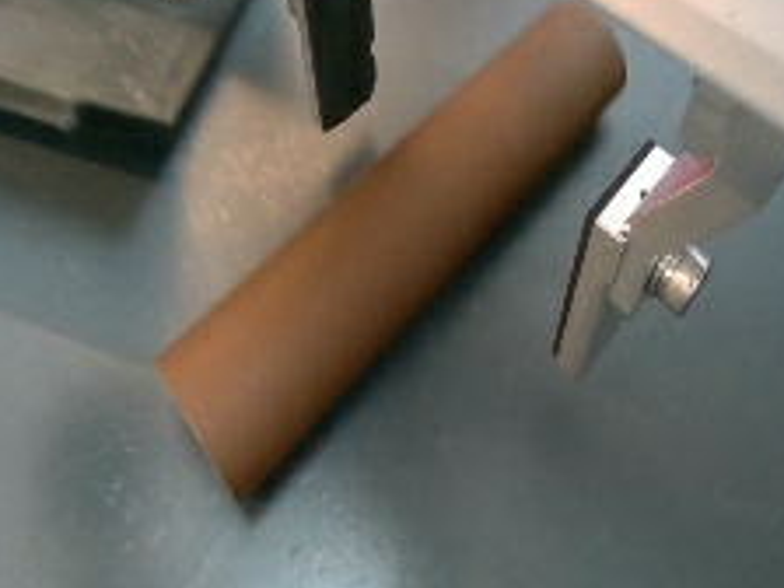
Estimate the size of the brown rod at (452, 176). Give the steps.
True size ≈ 14.6 cm
Opposite edges: (197, 432), (603, 26)
Size in pixels = √((603 - 197)² + (432 - 26)²) = 574 px
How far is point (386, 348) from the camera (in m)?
0.142
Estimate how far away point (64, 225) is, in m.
0.163
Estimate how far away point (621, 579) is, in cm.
12.9
